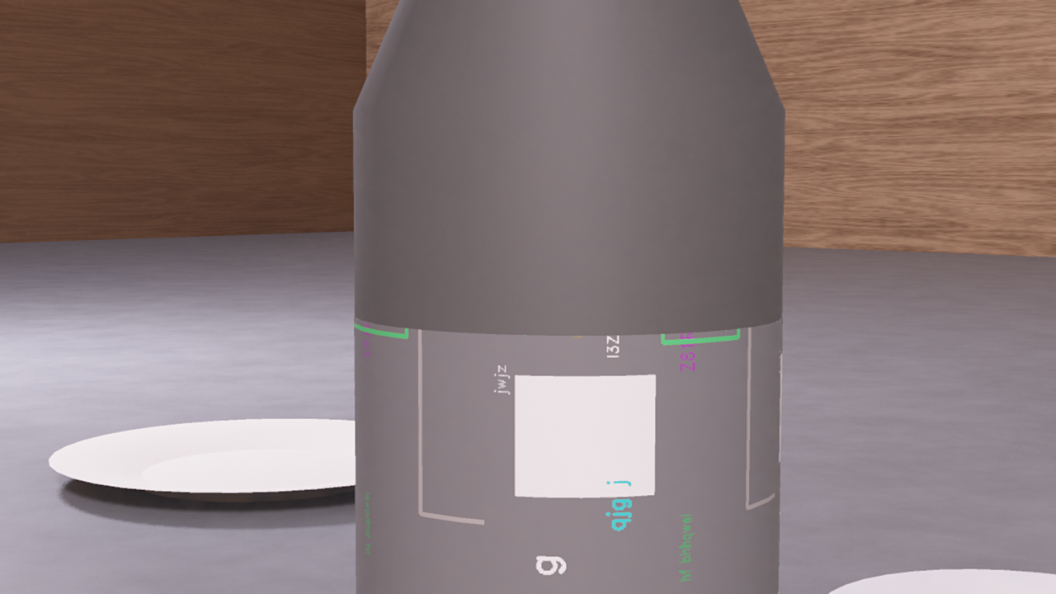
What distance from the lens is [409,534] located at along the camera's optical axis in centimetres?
25.0

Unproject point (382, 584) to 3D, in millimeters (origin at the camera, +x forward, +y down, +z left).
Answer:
(257, 48, 24)

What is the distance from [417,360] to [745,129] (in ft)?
0.212

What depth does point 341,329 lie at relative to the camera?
1.746m

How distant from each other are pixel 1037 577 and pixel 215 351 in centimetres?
104.3

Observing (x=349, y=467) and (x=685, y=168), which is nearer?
(x=685, y=168)

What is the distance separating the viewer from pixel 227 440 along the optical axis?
0.964 m

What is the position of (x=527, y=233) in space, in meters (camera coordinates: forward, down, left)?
(0.237, -0.010, 0.000)

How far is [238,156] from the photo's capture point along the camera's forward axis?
14.666 feet

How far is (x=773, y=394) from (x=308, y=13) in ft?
14.815

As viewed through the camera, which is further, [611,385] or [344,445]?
[344,445]

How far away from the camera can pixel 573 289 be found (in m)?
0.237

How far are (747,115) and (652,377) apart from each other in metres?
0.045

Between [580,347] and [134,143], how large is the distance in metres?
4.141

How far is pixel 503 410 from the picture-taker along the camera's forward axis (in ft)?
0.786

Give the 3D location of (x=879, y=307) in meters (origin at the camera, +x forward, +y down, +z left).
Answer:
(2.058, 0.014, -0.472)

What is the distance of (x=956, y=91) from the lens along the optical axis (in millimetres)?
3494

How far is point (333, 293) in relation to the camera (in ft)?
7.492

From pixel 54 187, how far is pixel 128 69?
394 mm

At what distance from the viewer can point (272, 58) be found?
4.545 m
